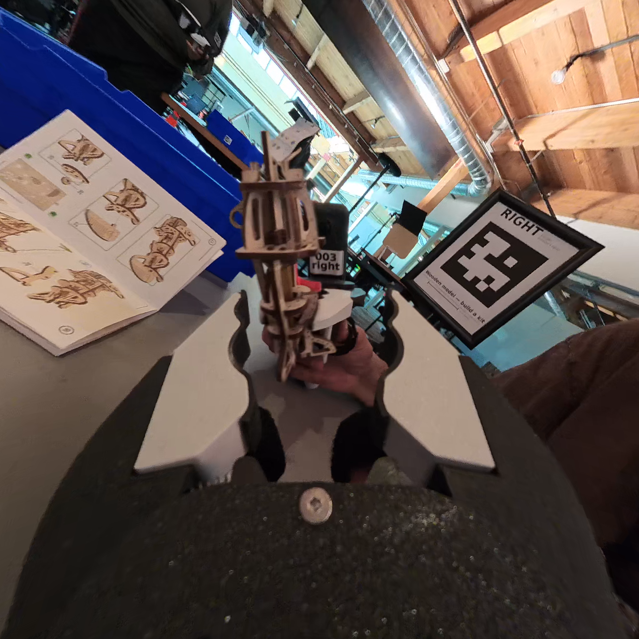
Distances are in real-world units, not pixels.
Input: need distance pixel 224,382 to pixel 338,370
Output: ~9 inches
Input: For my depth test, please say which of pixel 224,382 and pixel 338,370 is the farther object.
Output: Pixel 338,370
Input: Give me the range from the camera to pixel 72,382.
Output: ~6 inches
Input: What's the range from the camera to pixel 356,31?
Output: ~121 inches
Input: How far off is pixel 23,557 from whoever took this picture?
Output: ~4 inches
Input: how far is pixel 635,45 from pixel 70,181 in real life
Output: ~156 inches
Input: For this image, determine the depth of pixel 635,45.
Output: ~85 inches
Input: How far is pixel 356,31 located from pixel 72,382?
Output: ~176 inches
